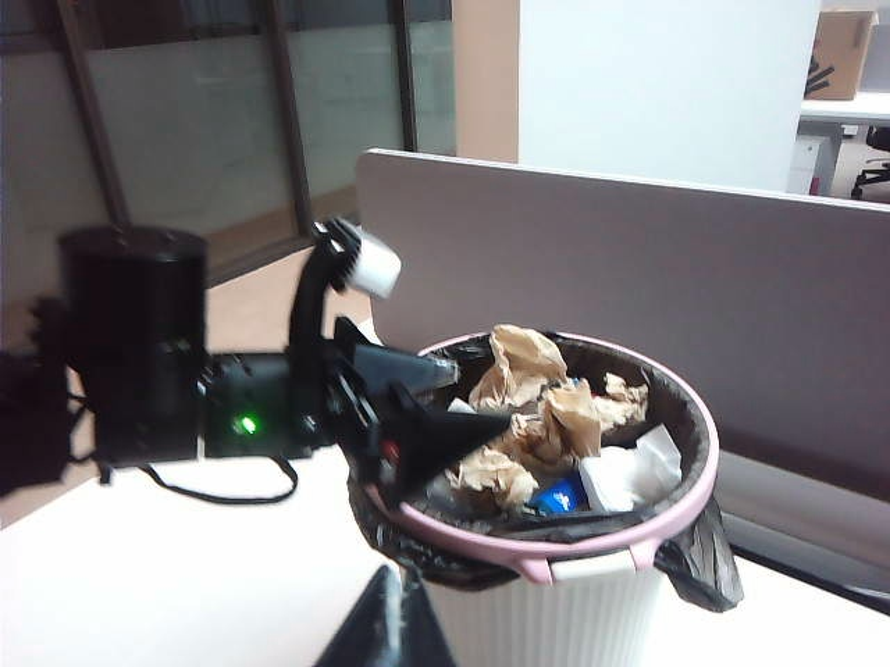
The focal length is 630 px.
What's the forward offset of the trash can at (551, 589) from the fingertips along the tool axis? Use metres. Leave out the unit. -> 0.171
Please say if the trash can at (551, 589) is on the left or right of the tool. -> right
